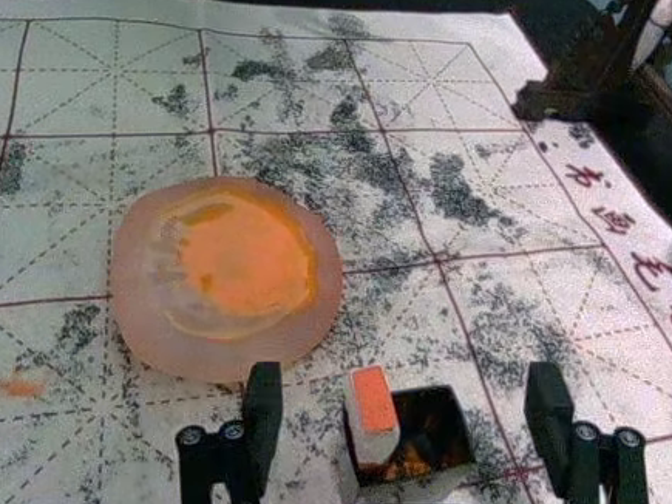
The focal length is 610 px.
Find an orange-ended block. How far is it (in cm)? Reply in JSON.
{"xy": [374, 398], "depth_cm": 16.0}
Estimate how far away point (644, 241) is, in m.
0.34
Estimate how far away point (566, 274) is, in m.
0.31
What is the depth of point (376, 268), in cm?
28.7
